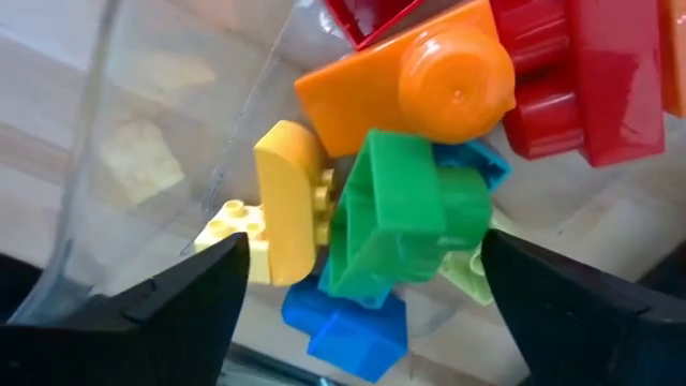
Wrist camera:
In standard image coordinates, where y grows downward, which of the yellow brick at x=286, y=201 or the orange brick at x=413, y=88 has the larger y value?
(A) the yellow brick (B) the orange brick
(A) the yellow brick
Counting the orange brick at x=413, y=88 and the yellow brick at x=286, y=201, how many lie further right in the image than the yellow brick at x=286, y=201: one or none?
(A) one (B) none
(A) one
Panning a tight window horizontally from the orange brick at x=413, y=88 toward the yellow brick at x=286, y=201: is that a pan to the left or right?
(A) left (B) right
(A) left
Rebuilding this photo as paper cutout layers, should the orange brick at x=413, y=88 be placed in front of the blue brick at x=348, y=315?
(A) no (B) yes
(B) yes
